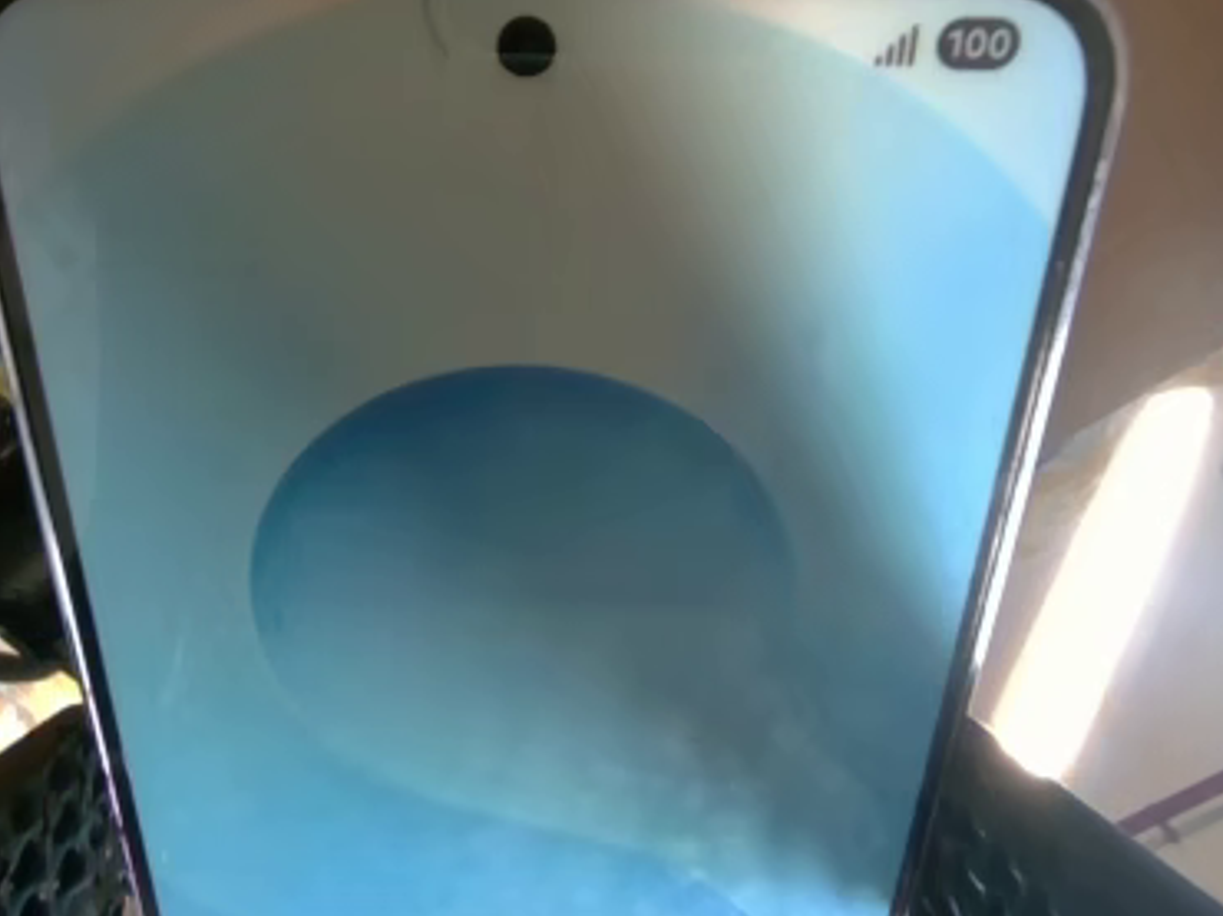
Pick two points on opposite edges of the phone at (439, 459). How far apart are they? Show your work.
Real span ≈ 7.0 cm
Opposite edges: (31, 459), (1029, 459)
Span in pixels = 1029 - 31 = 998 px
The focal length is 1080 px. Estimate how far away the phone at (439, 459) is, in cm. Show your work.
Distance = focal length * real span / span in pixels = 1080 * 7.0 / 998 = 7.6 cm
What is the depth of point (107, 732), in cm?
8.7
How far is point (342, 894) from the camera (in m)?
0.092
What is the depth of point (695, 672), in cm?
8.2
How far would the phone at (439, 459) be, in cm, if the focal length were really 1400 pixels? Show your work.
Distance = focal length * real span / span in pixels = 1400 * 7.0 / 998 = 9.8 cm
